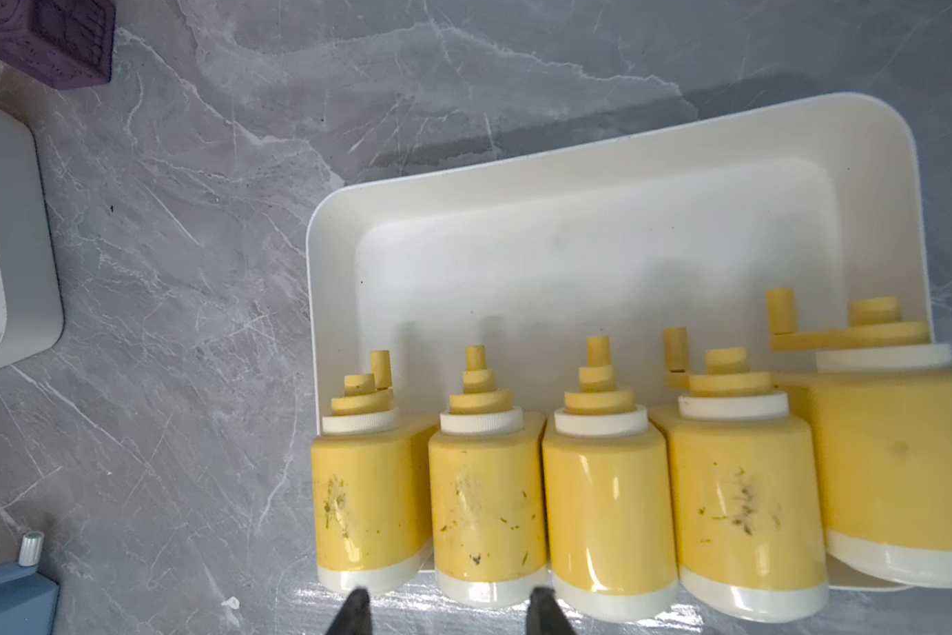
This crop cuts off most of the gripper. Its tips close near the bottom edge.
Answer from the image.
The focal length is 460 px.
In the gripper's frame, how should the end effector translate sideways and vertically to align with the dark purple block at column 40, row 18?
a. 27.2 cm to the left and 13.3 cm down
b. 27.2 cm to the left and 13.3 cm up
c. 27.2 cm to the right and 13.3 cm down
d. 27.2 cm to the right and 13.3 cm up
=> b
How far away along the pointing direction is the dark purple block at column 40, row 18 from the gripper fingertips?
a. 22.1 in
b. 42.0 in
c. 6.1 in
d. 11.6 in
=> d
